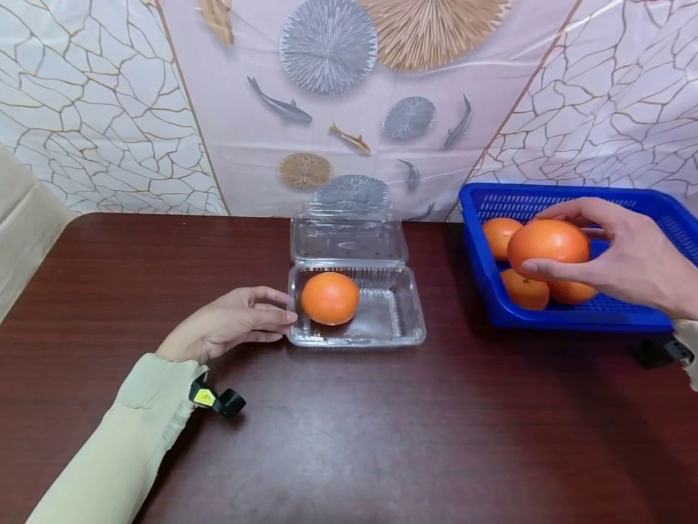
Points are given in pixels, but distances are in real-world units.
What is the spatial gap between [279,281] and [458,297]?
28.0 cm

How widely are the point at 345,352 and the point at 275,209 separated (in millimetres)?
293

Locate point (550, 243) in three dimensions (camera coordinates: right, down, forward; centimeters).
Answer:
(21.0, -2.2, 38.1)

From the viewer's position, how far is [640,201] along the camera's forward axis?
1.935 feet

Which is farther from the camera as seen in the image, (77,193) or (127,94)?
(77,193)

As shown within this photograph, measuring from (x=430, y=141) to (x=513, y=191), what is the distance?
18.9 centimetres

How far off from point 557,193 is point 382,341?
0.407 m

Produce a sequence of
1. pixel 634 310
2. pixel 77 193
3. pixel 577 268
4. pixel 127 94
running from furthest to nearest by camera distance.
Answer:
pixel 77 193
pixel 634 310
pixel 127 94
pixel 577 268

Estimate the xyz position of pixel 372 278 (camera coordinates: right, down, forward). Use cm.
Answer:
(3.4, 2.7, 52.3)

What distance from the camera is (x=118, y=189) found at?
54.3 cm

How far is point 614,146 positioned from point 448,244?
268mm

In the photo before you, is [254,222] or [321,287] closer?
[321,287]

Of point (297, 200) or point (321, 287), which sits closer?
point (321, 287)

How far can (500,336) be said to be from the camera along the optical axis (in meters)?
0.518

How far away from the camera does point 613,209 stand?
0.347 metres

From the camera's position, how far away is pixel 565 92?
427 millimetres

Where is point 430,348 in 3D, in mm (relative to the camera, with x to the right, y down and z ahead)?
(111, 132, 491)

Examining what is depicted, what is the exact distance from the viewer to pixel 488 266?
0.467 metres

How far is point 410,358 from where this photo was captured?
477 mm

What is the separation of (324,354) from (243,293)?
0.143 m

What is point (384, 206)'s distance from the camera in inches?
23.49

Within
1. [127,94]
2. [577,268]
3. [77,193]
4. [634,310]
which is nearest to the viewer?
[577,268]

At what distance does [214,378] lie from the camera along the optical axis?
449 millimetres
